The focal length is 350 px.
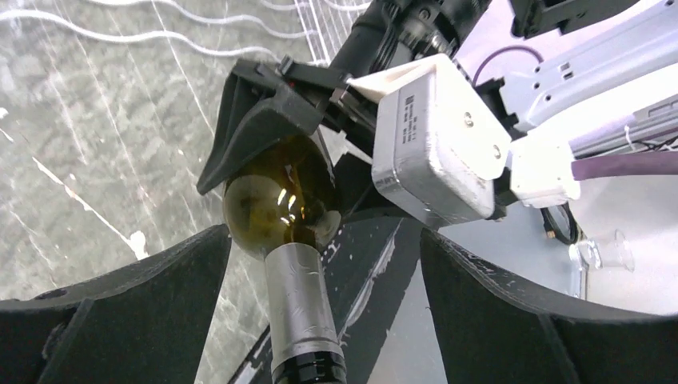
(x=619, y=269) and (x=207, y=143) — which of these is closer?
(x=207, y=143)

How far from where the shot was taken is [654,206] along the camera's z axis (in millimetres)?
808

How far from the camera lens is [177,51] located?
334mm

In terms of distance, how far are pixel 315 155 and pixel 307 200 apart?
0.028 metres

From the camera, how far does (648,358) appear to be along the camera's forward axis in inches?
1.73

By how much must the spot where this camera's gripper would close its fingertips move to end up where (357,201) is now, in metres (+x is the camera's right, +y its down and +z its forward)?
(0.019, -0.013, 0.078)

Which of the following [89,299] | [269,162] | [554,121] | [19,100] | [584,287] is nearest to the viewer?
[89,299]

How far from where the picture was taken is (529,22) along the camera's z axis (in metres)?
0.180

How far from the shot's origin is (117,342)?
2.94 inches

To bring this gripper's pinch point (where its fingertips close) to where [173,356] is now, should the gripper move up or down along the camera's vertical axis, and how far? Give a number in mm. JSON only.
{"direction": "down", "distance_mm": 30}

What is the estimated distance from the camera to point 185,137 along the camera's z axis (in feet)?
1.030

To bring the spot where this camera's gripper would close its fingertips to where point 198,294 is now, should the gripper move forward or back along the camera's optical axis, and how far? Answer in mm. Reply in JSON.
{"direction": "back", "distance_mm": 32}

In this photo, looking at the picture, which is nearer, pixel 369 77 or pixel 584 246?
pixel 369 77

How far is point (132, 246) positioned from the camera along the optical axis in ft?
0.861

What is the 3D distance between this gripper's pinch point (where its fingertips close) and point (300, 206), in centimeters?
4.2

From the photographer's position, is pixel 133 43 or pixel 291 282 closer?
pixel 291 282

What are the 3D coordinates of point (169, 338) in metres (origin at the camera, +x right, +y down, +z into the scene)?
(-0.048, 0.041, 0.098)

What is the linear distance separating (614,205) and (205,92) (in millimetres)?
997

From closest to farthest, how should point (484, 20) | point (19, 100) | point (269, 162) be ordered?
point (269, 162) < point (19, 100) < point (484, 20)

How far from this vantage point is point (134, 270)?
0.307 feet

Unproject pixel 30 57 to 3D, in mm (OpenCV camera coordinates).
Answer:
(-233, -104, 259)

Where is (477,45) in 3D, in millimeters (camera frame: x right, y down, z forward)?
(273, -291, 670)

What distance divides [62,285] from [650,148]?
83.0cm

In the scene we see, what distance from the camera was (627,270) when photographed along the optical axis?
72.7 cm

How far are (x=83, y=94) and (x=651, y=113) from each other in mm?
829

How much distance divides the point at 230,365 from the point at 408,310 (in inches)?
8.53

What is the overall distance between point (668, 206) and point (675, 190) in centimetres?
4.9
